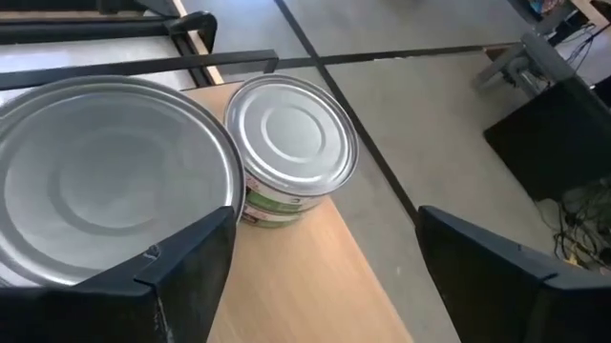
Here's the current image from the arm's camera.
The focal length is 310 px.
point column 280, row 69 z-depth	5.7 ft
depth at point column 409, row 25	8.4 ft
point column 514, row 128 range from camera	6.7 ft
point column 586, row 50 depth from viewpoint	7.5 ft
nearer of point column 303, row 63 and point column 404, row 225	point column 404, row 225
distance point column 280, row 69 to point column 303, row 63	0.6 ft
